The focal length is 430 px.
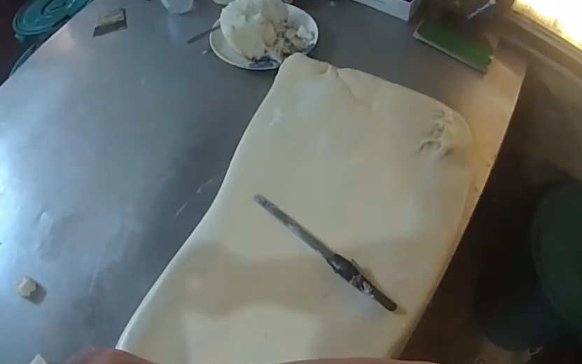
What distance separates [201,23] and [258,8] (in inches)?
6.88

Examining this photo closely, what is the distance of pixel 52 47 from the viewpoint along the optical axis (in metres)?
1.04

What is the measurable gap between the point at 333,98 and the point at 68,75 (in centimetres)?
67.6

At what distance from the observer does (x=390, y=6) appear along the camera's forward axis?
3.322 ft

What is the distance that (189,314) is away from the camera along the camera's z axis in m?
0.63

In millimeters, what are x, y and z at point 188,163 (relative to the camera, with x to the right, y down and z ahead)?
(-196, -39, 815)

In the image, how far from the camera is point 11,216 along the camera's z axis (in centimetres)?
76.8

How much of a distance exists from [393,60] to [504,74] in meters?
0.28

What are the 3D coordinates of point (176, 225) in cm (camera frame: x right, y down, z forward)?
(-20.4, 7.5, 74.5)

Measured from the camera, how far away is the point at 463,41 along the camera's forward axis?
0.97m

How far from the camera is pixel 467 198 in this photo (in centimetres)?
78.1

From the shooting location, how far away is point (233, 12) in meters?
0.93

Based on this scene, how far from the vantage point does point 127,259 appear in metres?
0.72

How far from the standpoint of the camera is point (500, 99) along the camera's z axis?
931 millimetres

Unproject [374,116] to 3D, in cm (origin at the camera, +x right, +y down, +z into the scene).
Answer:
(16.4, -13.0, 83.2)

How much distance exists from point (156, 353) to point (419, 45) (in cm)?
88.7

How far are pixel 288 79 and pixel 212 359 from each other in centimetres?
56.5
